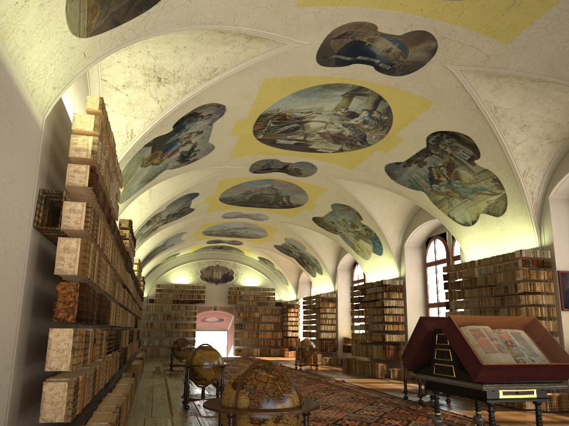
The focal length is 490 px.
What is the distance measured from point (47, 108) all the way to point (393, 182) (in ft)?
41.0

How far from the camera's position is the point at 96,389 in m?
8.17

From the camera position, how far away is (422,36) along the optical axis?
31.9ft

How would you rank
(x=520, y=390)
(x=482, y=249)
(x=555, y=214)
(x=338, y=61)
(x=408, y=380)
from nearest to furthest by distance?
1. (x=520, y=390)
2. (x=338, y=61)
3. (x=555, y=214)
4. (x=482, y=249)
5. (x=408, y=380)

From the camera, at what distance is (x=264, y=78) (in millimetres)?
10839

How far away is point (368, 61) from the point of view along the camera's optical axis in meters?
10.7

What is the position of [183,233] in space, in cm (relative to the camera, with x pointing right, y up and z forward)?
(-549, -60, 2684)

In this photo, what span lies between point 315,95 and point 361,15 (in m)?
3.25

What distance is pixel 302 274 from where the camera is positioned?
114 feet

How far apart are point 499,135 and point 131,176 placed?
900 centimetres

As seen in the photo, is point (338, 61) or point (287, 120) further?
point (287, 120)

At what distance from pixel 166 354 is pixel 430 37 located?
2826 centimetres

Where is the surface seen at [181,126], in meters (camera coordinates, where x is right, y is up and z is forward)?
(-2.40, 2.26, 11.55)

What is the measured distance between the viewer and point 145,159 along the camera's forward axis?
38.9 feet

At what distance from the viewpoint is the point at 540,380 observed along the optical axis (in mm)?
5652

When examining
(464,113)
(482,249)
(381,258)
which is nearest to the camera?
(464,113)

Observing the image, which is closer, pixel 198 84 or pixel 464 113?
pixel 198 84

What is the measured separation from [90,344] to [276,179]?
12.8m

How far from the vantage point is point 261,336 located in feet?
115

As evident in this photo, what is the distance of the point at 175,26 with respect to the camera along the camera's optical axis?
7.40 metres

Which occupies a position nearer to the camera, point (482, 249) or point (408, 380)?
point (482, 249)

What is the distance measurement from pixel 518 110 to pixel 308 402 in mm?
9112

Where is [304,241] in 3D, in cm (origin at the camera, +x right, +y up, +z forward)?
(111, -100, 2693)
